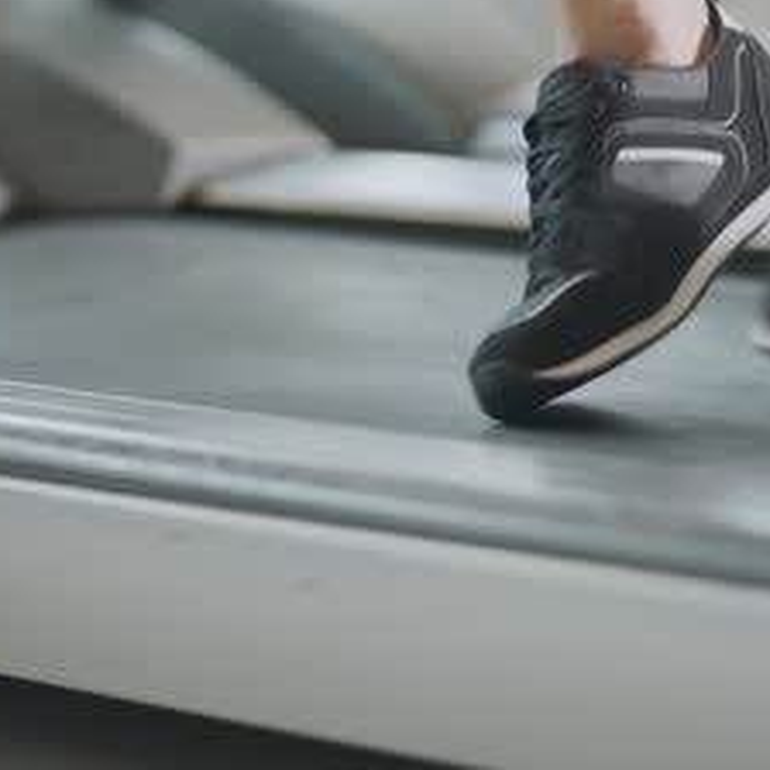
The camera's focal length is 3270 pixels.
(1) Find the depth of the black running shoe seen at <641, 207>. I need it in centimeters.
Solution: It's 170.7 centimeters away.
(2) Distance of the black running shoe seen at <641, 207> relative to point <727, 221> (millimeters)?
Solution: ~57 millimeters
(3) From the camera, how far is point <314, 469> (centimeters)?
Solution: It's about 168.1 centimeters away.
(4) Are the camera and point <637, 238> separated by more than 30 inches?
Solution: yes
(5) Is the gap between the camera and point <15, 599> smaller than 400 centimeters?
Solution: yes
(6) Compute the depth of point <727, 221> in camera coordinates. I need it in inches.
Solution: Depth: 68.5 inches.
